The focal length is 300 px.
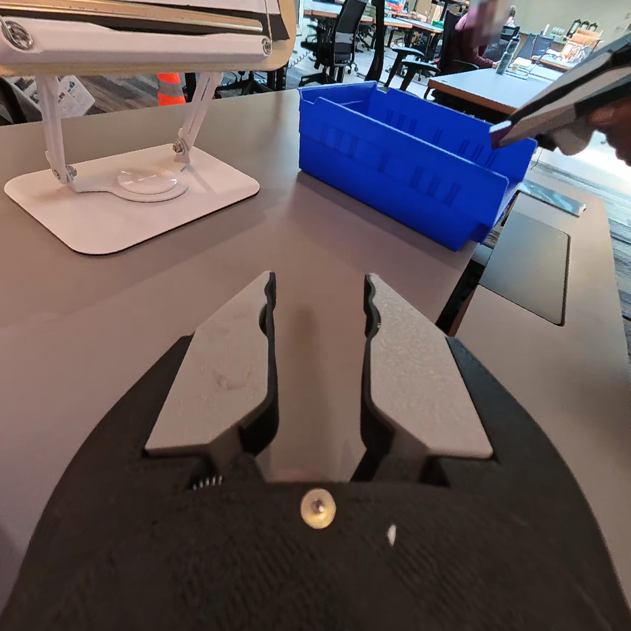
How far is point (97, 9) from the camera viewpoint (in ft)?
0.602

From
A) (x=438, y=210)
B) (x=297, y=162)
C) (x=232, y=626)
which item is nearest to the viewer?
(x=232, y=626)

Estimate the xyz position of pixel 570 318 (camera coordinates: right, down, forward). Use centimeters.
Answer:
(28.5, 0.1, 32.4)

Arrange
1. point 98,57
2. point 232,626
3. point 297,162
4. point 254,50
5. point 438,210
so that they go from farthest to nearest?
point 297,162, point 438,210, point 254,50, point 98,57, point 232,626

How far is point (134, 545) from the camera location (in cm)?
4.8

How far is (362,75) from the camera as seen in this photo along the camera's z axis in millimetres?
4587

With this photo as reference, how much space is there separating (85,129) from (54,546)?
547 mm

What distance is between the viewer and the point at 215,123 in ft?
1.655

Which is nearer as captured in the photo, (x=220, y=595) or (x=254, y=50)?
(x=220, y=595)

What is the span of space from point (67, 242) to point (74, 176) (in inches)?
4.55

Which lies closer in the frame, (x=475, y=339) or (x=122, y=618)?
(x=122, y=618)

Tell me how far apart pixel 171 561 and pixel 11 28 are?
260mm

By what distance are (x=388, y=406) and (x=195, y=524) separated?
0.147 feet

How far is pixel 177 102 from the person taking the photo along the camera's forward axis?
1.547 m

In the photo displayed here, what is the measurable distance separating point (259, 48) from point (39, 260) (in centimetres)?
26.7

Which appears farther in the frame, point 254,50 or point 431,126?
point 431,126

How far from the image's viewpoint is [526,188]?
21.78 inches

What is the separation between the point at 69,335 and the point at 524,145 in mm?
582

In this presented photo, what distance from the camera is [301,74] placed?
12.568 feet

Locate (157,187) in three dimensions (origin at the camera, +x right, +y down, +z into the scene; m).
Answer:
(-0.177, -0.147, 0.333)

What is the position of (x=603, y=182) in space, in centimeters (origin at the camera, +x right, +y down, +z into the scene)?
(329.7, -152.5, 322.6)

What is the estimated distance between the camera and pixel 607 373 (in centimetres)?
27.9

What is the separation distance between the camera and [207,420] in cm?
7.0
